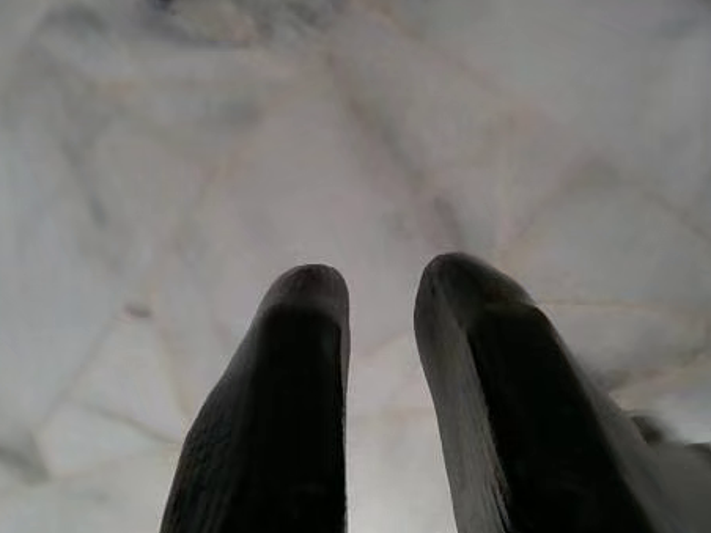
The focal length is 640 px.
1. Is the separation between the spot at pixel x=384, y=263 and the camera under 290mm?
no
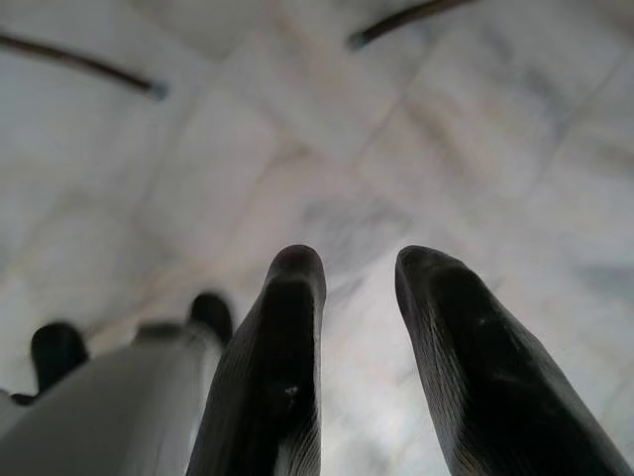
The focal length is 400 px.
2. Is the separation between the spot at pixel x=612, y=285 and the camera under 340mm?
no
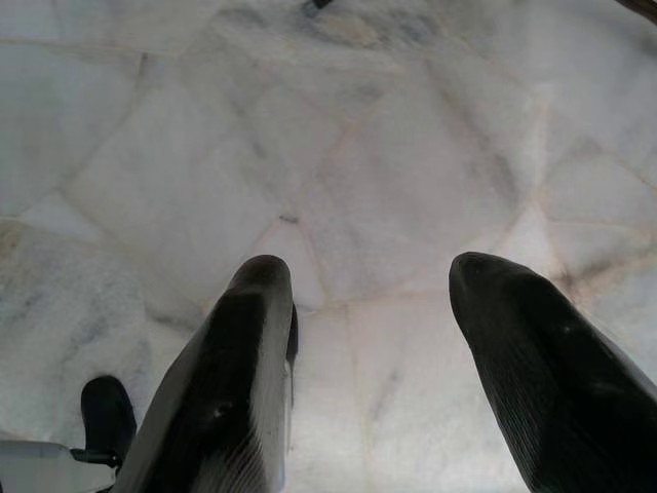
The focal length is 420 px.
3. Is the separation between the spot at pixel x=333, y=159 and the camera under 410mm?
no
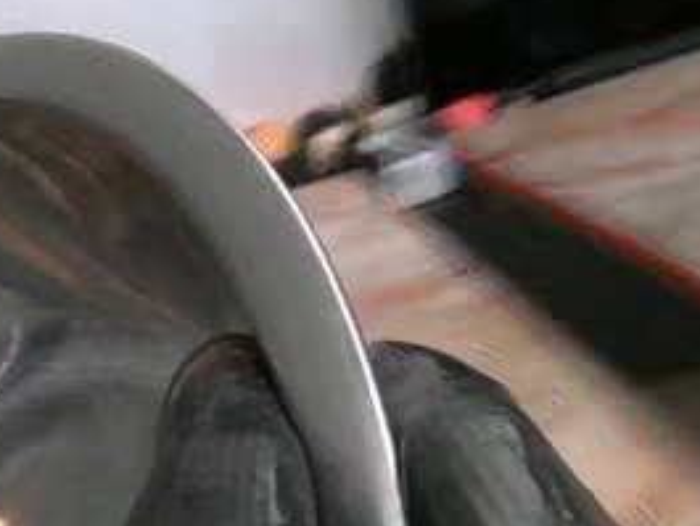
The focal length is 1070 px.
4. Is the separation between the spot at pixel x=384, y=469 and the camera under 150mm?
yes
